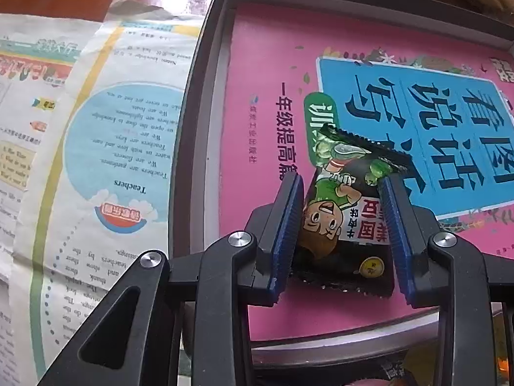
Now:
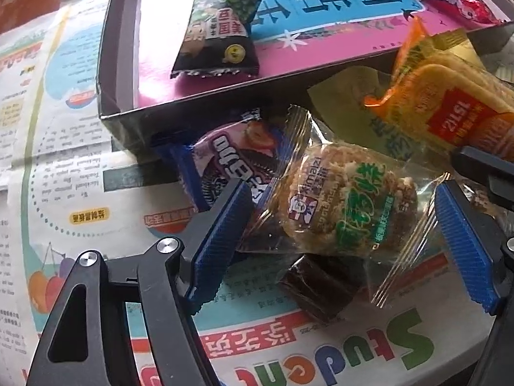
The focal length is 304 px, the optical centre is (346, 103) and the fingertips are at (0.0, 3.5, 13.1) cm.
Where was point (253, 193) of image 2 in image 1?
out of view
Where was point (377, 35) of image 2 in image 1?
[502, 232]
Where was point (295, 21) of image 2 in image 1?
[430, 202]
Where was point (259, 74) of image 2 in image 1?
[392, 299]
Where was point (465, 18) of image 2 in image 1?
out of view
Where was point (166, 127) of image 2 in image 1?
[282, 369]
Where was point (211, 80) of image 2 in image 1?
[332, 296]
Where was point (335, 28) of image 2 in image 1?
[468, 219]
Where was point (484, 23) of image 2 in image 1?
out of view
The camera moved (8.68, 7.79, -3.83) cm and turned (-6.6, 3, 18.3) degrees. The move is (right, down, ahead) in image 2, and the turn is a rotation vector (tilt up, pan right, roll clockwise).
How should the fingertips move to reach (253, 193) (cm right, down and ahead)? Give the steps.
Match in image 1: out of view, so can't triangulate
Estimated depth ~ 12.2 cm
Right of the camera ~ -4.0 cm
Down from the camera ~ 3.8 cm
From the fingertips = (right, down, depth) - fingertips = (-4.0, 3.8, 12.2) - (0.0, 3.5, 13.1) = (-4.0, 0.3, -0.9) cm
Would the fingertips close on that exact spot? maybe
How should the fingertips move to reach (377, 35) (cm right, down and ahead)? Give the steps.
Match in image 1: (502, 232)
Lens distortion: too large to triangulate
Estimated depth ~ 21.4 cm
Right of the camera ~ 2.3 cm
Down from the camera ~ -4.9 cm
From the fingertips = (right, down, depth) - fingertips = (2.3, -4.9, 21.4) - (0.0, 3.5, 13.1) = (2.3, -8.4, 8.3) cm
Would the fingertips close on that exact spot? no
